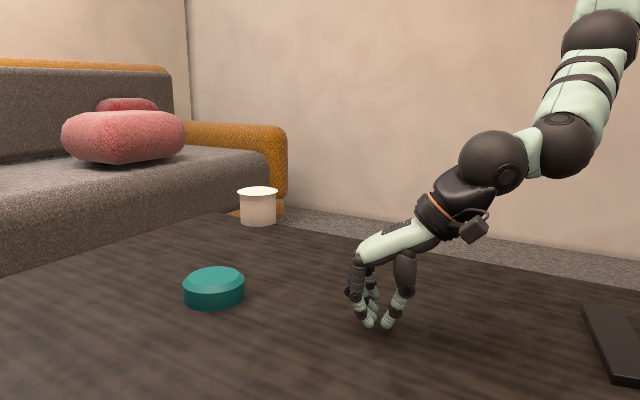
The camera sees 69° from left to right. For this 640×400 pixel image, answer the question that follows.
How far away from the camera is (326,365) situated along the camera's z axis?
540mm

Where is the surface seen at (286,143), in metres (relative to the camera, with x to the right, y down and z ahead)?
(-0.194, -0.327, 2.691)

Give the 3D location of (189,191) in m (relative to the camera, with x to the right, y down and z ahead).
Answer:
(-0.599, -0.039, 2.135)

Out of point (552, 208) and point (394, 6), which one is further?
point (394, 6)

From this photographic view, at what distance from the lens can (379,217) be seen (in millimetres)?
2918

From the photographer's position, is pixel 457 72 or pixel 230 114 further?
pixel 230 114

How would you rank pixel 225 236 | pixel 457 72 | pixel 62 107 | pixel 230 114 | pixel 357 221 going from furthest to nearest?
pixel 230 114 > pixel 357 221 > pixel 457 72 > pixel 62 107 > pixel 225 236

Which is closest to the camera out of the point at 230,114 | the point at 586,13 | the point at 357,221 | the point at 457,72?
the point at 586,13

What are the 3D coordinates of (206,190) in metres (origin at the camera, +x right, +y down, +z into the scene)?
(-0.543, -0.045, 2.228)

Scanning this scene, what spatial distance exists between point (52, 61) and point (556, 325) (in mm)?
2551

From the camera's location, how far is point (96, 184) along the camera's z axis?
1.79 meters

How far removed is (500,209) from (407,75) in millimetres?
907

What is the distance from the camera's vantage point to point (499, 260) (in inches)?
88.42

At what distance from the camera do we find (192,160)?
7.507 feet

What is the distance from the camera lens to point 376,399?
0.48 m

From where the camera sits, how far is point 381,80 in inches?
107.45

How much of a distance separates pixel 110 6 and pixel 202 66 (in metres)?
0.73

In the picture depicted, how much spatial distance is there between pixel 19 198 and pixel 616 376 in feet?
5.60

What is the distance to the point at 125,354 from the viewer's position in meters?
0.56

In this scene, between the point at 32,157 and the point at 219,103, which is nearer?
the point at 32,157

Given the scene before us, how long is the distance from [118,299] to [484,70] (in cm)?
223.6

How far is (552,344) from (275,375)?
0.35 m

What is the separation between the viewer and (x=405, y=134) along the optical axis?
2720 millimetres
